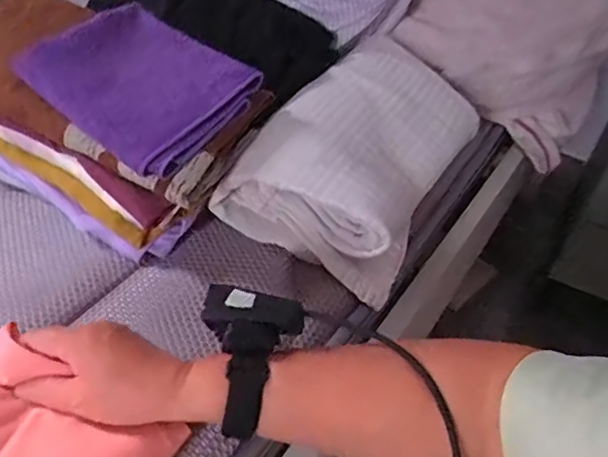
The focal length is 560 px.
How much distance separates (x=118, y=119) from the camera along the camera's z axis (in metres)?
0.452

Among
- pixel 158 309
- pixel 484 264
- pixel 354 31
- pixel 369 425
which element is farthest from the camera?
pixel 484 264

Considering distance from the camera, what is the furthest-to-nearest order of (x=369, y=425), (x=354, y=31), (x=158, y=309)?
1. (x=354, y=31)
2. (x=158, y=309)
3. (x=369, y=425)

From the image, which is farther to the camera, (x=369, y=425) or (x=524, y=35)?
(x=524, y=35)

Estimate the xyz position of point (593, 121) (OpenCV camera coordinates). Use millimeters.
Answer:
(360, -133, 692)

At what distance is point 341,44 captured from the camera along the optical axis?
581 mm

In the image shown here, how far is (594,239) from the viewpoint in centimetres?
55.0

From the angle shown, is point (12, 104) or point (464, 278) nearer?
point (12, 104)

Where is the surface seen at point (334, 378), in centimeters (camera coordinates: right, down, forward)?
(2.0, 9.7, 36.3)

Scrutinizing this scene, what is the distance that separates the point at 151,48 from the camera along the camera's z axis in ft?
1.580

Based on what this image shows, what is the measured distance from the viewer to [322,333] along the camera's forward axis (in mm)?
390

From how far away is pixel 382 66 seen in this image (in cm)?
56.7

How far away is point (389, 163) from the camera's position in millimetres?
516

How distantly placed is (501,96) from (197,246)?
40.6 cm

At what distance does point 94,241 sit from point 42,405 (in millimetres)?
179

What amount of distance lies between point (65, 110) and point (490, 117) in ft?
1.609

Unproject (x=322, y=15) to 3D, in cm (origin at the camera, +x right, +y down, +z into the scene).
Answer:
(1.9, -21.8, 57.2)

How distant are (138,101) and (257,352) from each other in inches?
9.16

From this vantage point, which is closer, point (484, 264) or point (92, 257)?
point (92, 257)

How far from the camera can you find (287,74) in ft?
1.974

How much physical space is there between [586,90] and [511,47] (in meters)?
0.119

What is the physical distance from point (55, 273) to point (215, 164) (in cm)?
17.0

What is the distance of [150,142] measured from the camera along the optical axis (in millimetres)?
442
